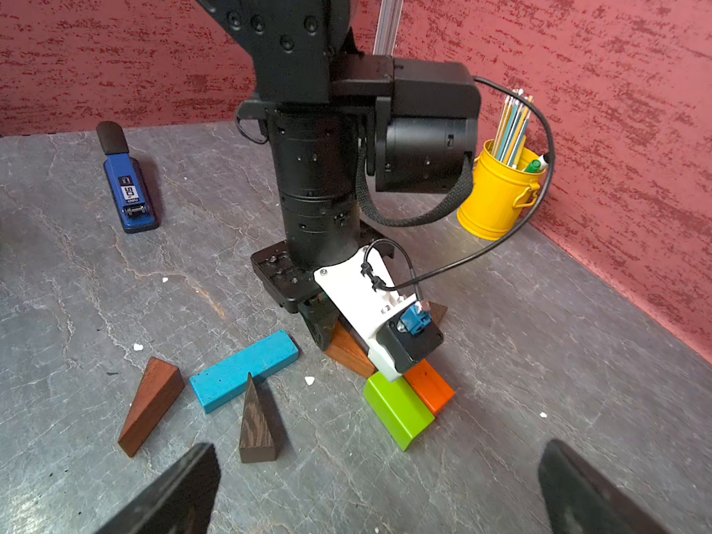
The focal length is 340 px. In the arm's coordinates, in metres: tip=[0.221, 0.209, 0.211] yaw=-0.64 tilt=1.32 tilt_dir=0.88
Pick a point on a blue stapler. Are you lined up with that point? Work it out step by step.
Blue stapler: at (129, 193)
Spot straight below the gripper: below the picture
Offset right in the picture ≈ -0.263 m
Offset up in the picture ≈ 0.308 m
Picture right, in the arm's axes = (cos(yaw), sin(yaw)) = (cos(-0.64), sin(-0.64)) = (0.802, -0.597)
Picture up, in the arm's axes = (-sin(yaw), cos(yaw)) = (0.597, 0.802)
Move = offset right × picture right + offset up × picture up = -0.263 × (0.802, -0.597) + 0.308 × (0.597, 0.802) = (-0.027, 0.404) m
Target = tip + move = (0.221, 0.209) + (-0.027, 0.404) = (0.194, 0.613) m
Distance to move = √((-0.027)² + 0.404²) = 0.405 m
Lined up (within 0.02 m)? 0.405 ≥ 0.02, so no
